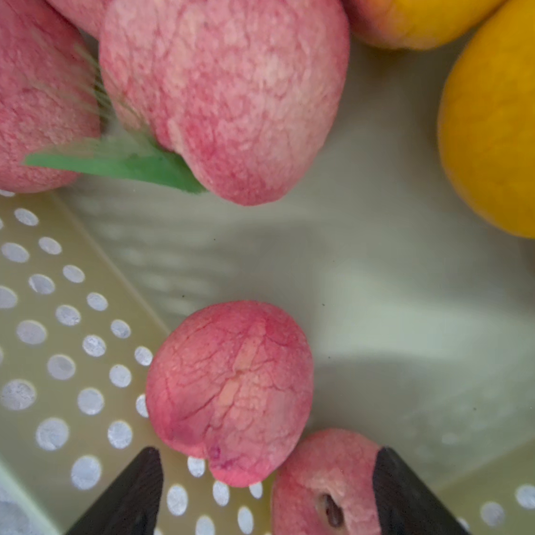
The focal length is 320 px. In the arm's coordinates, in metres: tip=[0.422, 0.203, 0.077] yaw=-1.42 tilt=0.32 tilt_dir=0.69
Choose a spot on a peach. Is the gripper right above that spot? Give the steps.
Peach: pixel (229, 389)
Going straight down, the gripper lands at: (277, 442)
Gap right in the image ~ -0.016 m
Gap up in the image ~ 0.018 m
Image right, in the arm's axes = (cos(yaw), sin(yaw)) = (cos(-1.42), sin(-1.42)) = (0.150, -0.989)
Image up, in the arm's axes = (-sin(yaw), cos(yaw)) = (0.989, 0.150)
Move = gap right * image right + gap up * image up = -0.016 * (0.150, -0.989) + 0.018 * (0.989, 0.150) = (0.015, 0.019) m
Target = tip + move = (0.422, 0.203) + (0.015, 0.019) = (0.437, 0.222) m
Length of the move = sqrt(0.015**2 + 0.019**2) = 0.024 m
Lined up (within 0.02 m)? 0.024 >= 0.02, so no
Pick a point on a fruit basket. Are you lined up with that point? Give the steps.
Fruit basket: pixel (20, 301)
Going straight down, the gripper lands at: (277, 442)
Gap right in the image ~ -0.094 m
Gap up in the image ~ 0.041 m
Image right, in the arm's axes = (cos(yaw), sin(yaw)) = (cos(-1.42), sin(-1.42)) = (0.150, -0.989)
Image up, in the arm's axes = (-sin(yaw), cos(yaw)) = (0.989, 0.150)
Move = gap right * image right + gap up * image up = -0.094 * (0.150, -0.989) + 0.041 * (0.989, 0.150) = (0.026, 0.099) m
Target = tip + move = (0.422, 0.203) + (0.026, 0.099) = (0.448, 0.302) m
Length of the move = sqrt(0.026**2 + 0.099**2) = 0.102 m
Lined up (within 0.02 m)? 0.102 >= 0.02, so no
